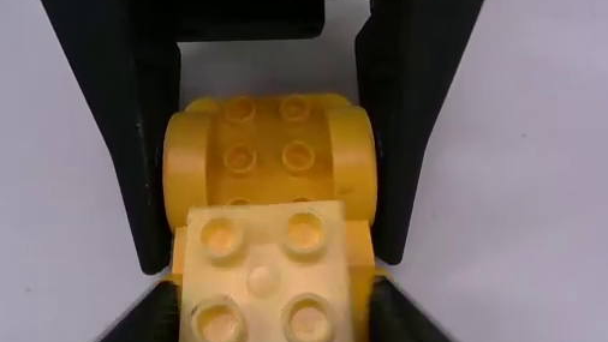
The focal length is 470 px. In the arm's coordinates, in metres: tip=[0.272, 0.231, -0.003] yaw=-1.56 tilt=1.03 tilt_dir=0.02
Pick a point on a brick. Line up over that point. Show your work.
Brick: pixel (263, 321)
Spot straight below the gripper: (274, 306)
Error right in the picture ≈ -0.002 m
Error up in the picture ≈ -0.005 m
Picture right, in the arm's axes = (cos(yaw), sin(yaw)) = (cos(-1.56), sin(-1.56)) = (0.011, -1.000)
Picture up, in the arm's axes = (-sin(yaw), cos(yaw)) = (1.000, 0.011)
Move = error right × picture right + error up × picture up = -0.002 × (0.011, -1.000) + (-0.005) × (1.000, 0.011) = (-0.005, 0.002) m
Goal = tip + move = (0.272, 0.231) + (-0.005, 0.002) = (0.267, 0.233) m
Distance to move = √((-0.005)² + 0.002²) = 0.005 m
Already lined up (within 0.02 m)? 0.005 < 0.02, so yes
